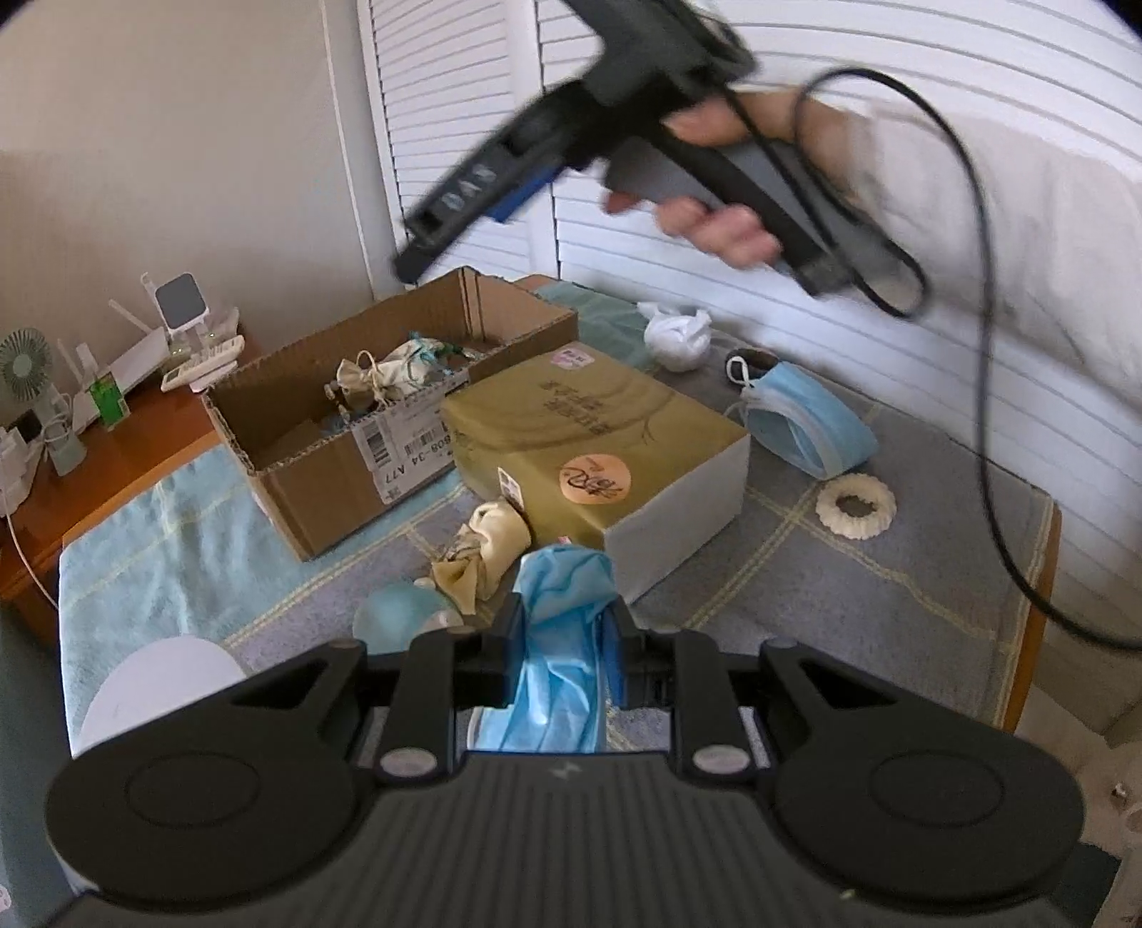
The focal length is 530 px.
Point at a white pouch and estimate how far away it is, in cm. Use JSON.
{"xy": [675, 333], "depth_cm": 36.7}
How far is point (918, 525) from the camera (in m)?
0.26
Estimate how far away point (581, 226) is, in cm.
50.9
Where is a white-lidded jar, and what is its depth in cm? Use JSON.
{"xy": [158, 685], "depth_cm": 14.4}
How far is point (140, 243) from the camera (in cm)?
59.9
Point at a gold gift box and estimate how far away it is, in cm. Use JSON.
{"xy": [592, 450], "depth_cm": 23.4}
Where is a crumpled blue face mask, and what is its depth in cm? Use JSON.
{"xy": [560, 657], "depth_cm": 12.7}
